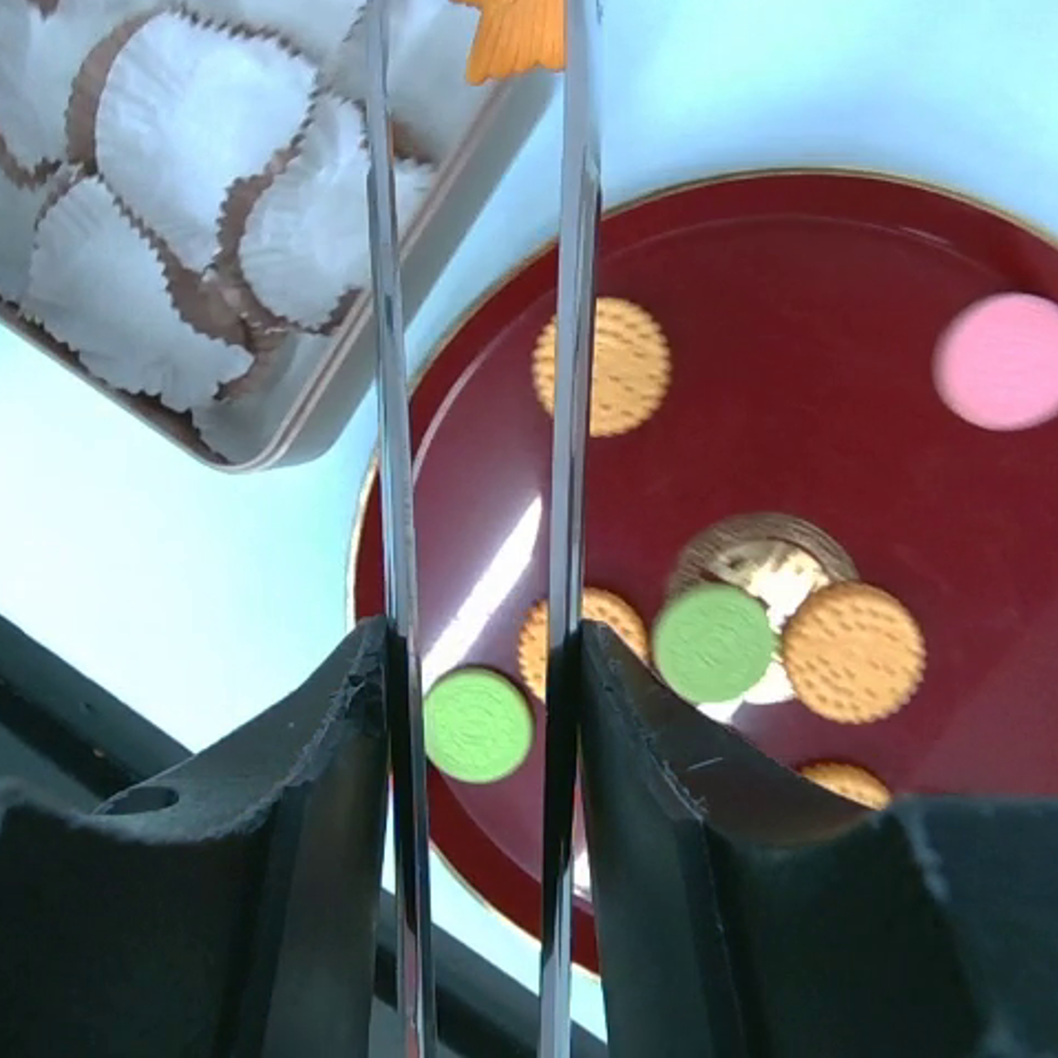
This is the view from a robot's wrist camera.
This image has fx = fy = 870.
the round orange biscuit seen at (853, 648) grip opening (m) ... 0.049
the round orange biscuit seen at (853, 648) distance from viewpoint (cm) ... 30.4
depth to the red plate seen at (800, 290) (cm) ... 30.0
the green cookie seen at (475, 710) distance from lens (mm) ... 331
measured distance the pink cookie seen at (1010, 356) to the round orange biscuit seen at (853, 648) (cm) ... 11.2
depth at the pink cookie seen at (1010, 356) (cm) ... 29.0
